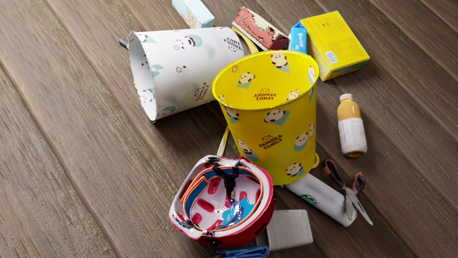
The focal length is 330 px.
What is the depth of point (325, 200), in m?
0.812
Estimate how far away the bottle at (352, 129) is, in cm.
95.4
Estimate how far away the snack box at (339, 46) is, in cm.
107.1
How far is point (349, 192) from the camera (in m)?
0.844
